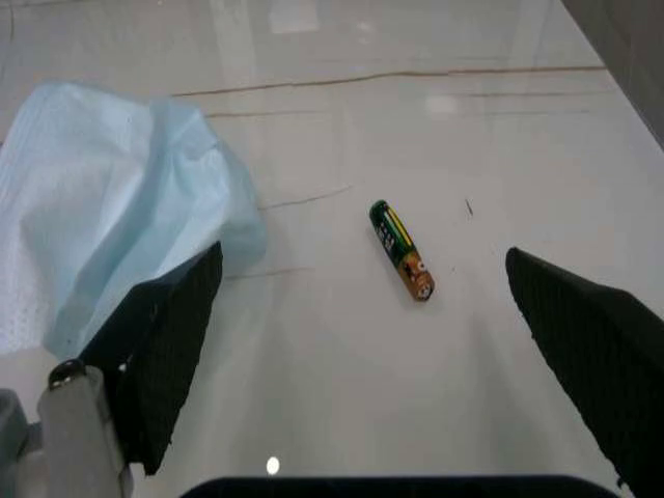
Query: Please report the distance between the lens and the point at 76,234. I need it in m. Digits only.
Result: 0.111
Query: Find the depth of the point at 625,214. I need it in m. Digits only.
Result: 0.162
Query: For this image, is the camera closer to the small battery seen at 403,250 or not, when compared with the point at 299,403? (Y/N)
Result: N.
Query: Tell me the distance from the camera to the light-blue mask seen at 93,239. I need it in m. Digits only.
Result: 0.114
